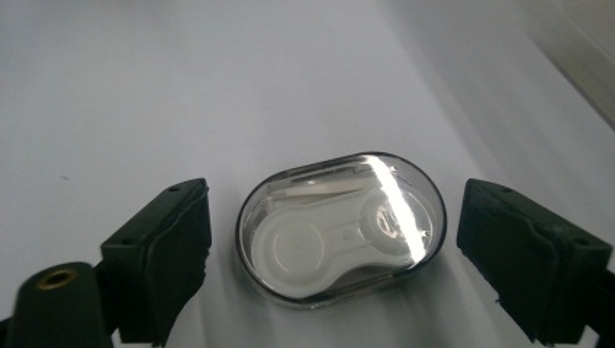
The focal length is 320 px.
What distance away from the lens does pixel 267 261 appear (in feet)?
0.296

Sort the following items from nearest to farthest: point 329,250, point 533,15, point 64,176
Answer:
1. point 329,250
2. point 64,176
3. point 533,15

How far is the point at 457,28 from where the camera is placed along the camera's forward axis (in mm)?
160

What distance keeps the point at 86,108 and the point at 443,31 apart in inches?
6.73

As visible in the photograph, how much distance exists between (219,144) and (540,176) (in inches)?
4.97

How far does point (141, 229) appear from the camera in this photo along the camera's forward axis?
0.064 m

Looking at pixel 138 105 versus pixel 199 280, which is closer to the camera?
pixel 199 280

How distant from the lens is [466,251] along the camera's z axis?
3.56 inches

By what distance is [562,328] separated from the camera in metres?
0.063

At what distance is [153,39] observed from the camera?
0.500ft

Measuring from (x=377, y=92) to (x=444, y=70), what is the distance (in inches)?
1.40

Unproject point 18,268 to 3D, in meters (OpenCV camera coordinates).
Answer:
(-0.095, 0.031, 0.103)

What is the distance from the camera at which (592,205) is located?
117mm

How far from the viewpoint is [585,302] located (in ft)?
0.199

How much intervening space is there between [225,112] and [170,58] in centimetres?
4.3

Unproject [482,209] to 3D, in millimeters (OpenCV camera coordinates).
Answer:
(45, 9, 80)

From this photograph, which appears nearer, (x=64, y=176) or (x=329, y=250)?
(x=329, y=250)
